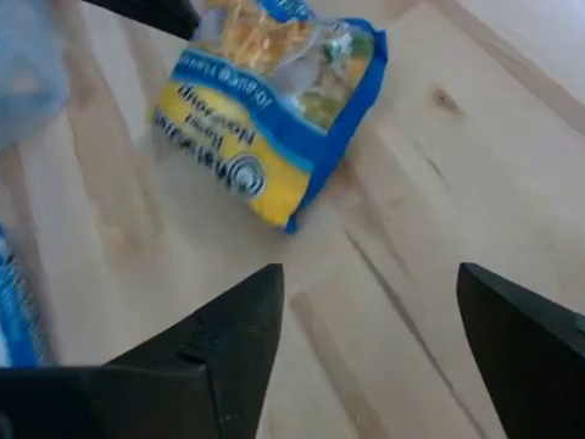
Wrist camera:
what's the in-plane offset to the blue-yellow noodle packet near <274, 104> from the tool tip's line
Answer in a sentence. You point straight at the blue-yellow noodle packet near <274, 104> after moving 44 mm left and 39 mm up.
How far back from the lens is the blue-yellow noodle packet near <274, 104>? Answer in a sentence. The blue-yellow noodle packet near <274, 104> sits 196 mm from the camera.
